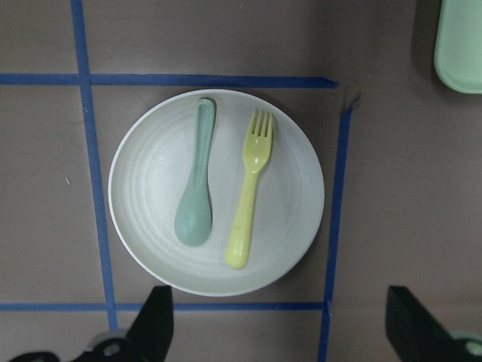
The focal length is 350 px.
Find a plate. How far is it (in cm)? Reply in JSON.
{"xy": [151, 164], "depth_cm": 34.2}
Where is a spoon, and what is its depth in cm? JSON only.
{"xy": [193, 220], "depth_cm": 36.1}
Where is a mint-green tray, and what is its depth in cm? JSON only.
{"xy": [457, 56], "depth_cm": 32.4}
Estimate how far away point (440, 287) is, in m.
0.402
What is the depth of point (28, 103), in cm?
32.5
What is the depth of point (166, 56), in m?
0.318
